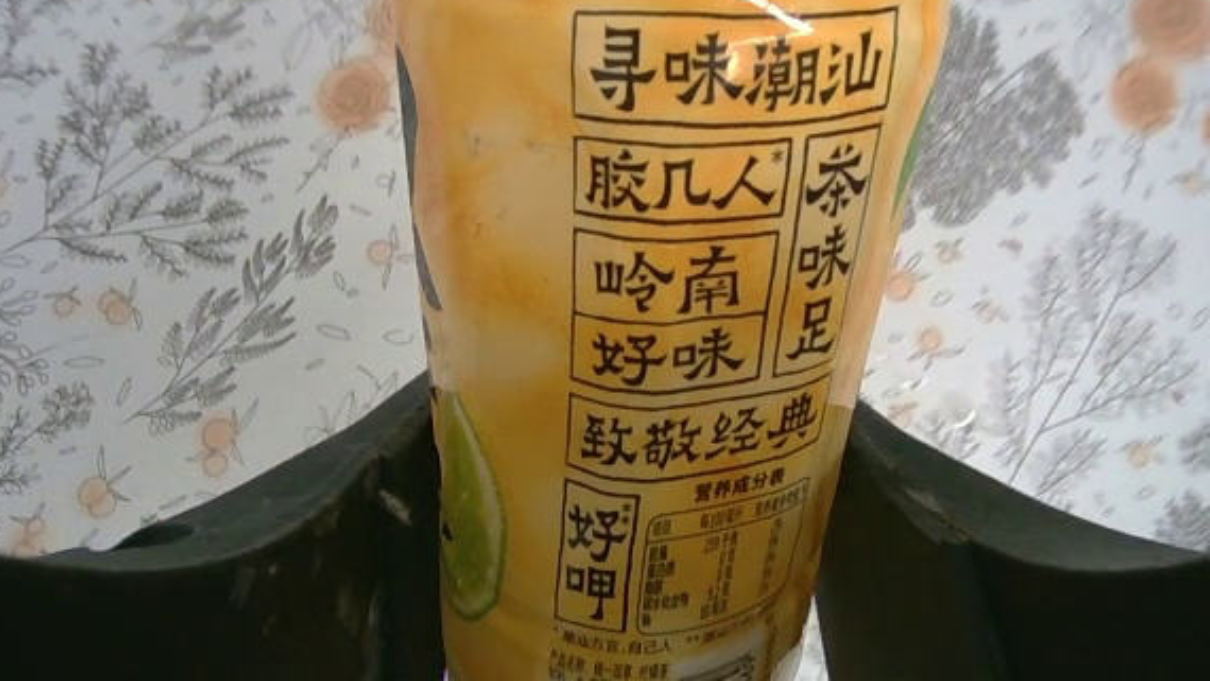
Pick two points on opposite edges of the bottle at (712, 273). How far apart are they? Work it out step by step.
True span ≈ 4.9 cm
Endpoints: (421, 273), (884, 273)
Span in the image = 884 − 421 = 463 px
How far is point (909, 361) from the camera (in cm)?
33.1
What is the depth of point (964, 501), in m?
0.086
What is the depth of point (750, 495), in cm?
8.8
